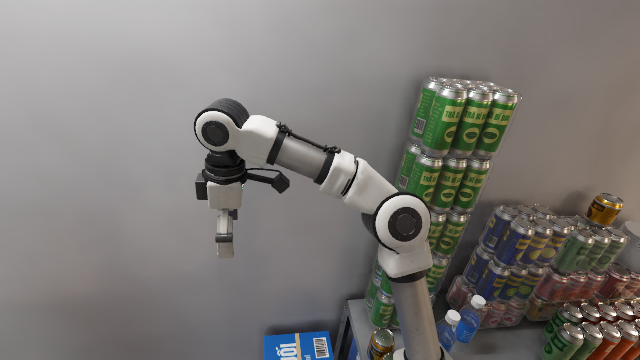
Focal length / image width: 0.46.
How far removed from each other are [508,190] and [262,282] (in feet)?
2.596

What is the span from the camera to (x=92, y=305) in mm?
877

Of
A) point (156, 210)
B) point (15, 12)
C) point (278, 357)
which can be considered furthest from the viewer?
point (278, 357)

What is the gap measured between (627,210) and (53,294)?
1803mm

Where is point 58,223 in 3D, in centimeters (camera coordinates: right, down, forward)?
(-62.8, 10.4, 73.1)

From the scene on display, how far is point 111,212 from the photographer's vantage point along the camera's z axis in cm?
73.8

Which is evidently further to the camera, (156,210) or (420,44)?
(156,210)

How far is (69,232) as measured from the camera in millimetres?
748

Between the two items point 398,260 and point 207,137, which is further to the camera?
point 398,260

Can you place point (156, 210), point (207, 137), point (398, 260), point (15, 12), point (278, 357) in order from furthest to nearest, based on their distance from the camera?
1. point (278, 357)
2. point (156, 210)
3. point (15, 12)
4. point (398, 260)
5. point (207, 137)

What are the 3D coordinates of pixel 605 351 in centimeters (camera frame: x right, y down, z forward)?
(80.8, 48.5, 86.2)

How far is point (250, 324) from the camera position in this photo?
3.377 ft

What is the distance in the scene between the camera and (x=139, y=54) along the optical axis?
1.905ft

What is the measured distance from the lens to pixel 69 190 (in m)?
0.694

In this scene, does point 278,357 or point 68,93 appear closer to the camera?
point 68,93

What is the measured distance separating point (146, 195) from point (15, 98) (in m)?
0.295

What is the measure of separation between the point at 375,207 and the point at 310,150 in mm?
133

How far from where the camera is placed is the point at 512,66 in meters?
0.711

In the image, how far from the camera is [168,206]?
2.475ft

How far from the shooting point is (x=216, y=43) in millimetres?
592

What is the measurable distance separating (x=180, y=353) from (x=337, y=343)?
55.0 centimetres

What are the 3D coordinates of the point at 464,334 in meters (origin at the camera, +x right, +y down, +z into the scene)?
(0.407, 0.435, 0.858)

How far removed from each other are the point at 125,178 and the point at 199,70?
0.312 metres
